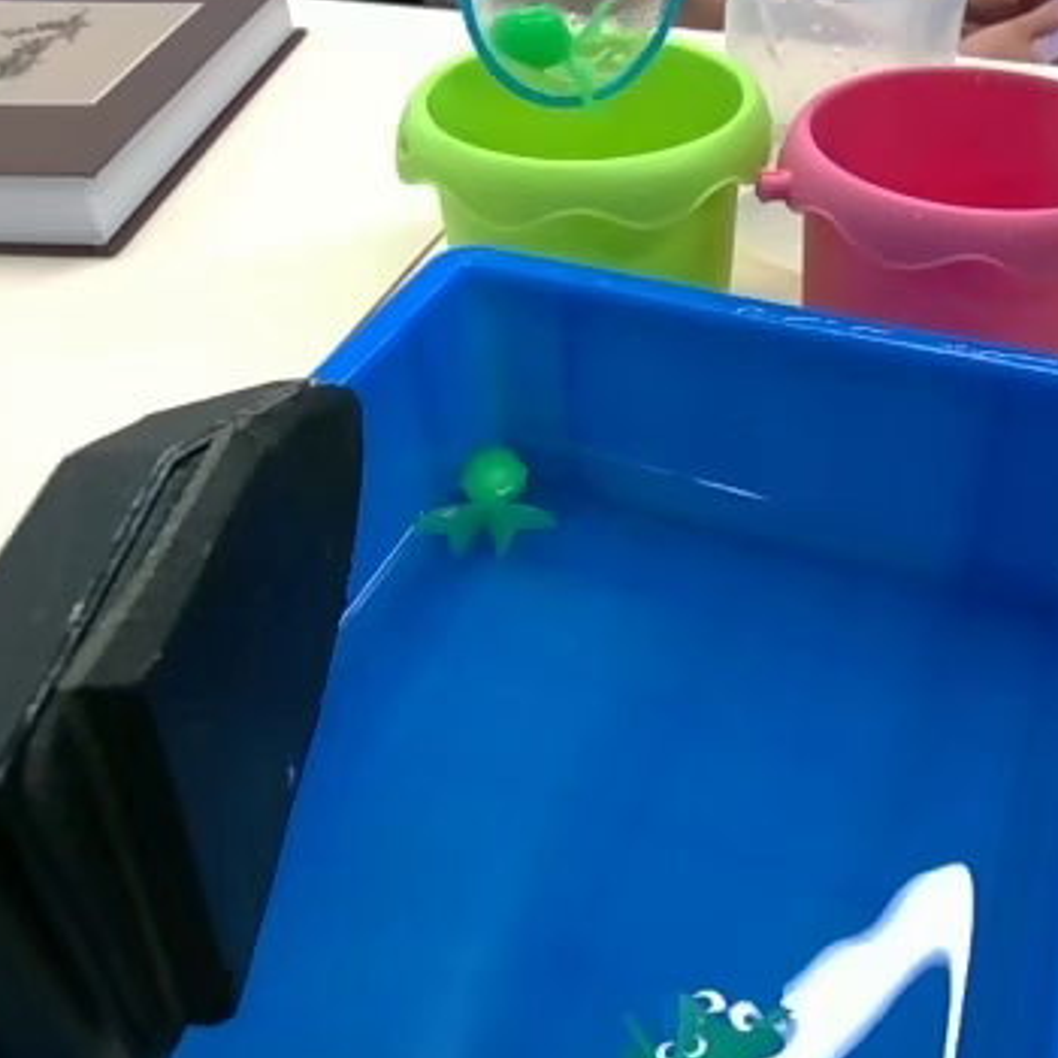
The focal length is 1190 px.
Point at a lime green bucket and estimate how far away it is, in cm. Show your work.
Location: (624, 182)
Endpoints: (402, 115), (753, 175)
Span in the image = √((753 − 402)² + (175 − 115)²) = 356 px
Physical span ≈ 10.4 cm
Distance = focal length × physical span ÷ span in the image = 1190 × 10.4 ÷ 356 = 34.8 cm
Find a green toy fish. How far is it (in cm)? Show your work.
Location: (491, 479)
Endpoints: (434, 534), (523, 483)
Span in the image = √((523 − 434)² + (534 − 483)²) = 103 px
Physical span ≈ 2.8 cm
Distance = focal length × physical span ÷ span in the image = 1190 × 2.8 ÷ 103 = 32.3 cm
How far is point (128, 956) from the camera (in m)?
0.063
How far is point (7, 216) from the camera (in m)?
0.491
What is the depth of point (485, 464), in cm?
33.3
